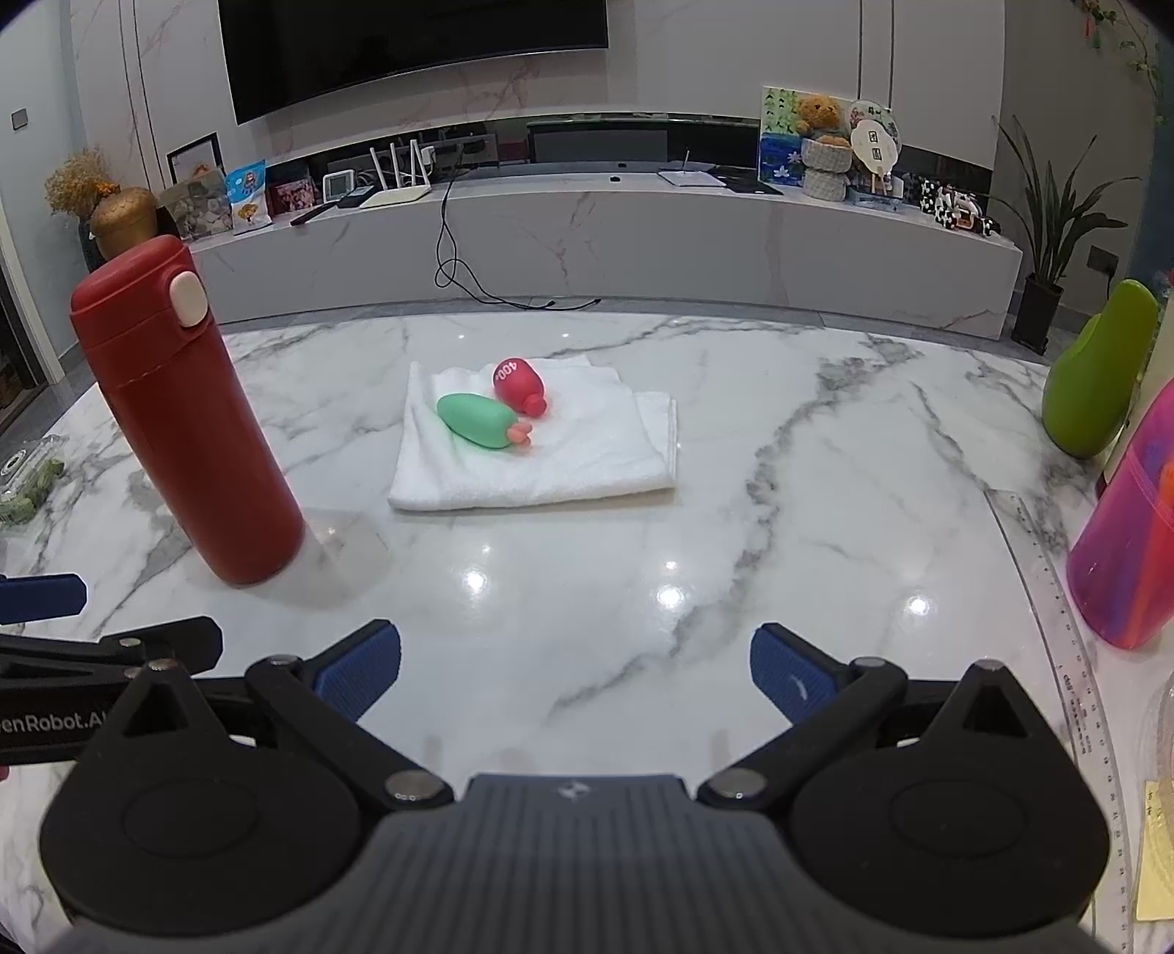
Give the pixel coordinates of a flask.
(184,419)

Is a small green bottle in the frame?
Yes

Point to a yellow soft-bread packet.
The camera can't see the yellow soft-bread packet from here.

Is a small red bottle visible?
Yes

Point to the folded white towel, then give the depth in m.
(544,448), 0.305 meters

